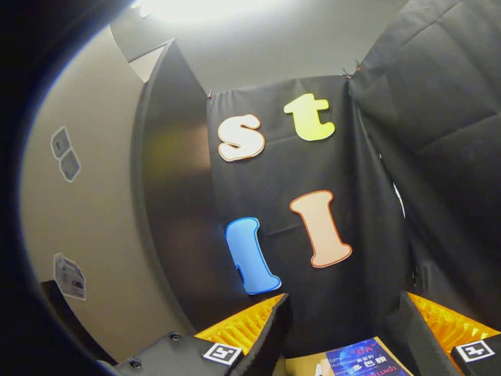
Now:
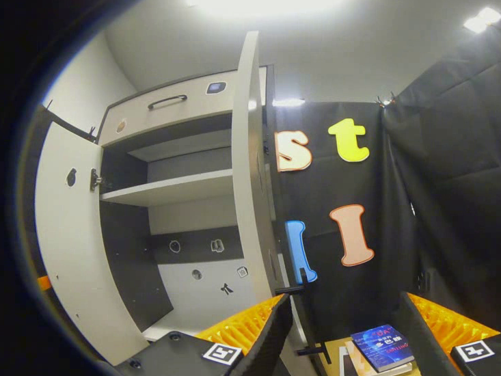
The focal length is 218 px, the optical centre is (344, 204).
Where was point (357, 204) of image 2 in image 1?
[324, 189]
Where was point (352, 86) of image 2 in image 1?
[312, 61]
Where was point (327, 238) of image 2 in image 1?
[289, 235]
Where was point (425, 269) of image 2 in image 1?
[420, 262]
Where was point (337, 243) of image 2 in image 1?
[302, 240]
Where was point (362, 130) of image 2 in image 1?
[325, 104]
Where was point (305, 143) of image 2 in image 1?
[256, 127]
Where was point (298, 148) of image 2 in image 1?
[248, 133]
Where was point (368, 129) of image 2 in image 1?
[333, 102]
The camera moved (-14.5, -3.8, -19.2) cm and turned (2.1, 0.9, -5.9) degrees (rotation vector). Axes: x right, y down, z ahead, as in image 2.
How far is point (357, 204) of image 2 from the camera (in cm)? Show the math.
Same point in image 1: (324, 189)
Lens distortion: small
Without the rotation = (324, 189) rotated by (-2.1, -0.9, 5.9) degrees = (322, 195)
Disparity in x = 322 - 357 = -35 px
Pixels from centre = 322 - 344 = -22 px
Depth = (focal length × move right - pixels from centre × move ahead) / disparity = (218 × (-14.5) - (-22) × (-19.2)) / (-35) = (-3161 - 422.4) / (-35) = -3583.4 / (-35) = 102.4 cm
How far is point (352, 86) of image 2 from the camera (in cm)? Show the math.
Same point in image 1: (312, 61)
Lens distortion: too large to triangulate
Depth by eye ≈ 113.5 cm
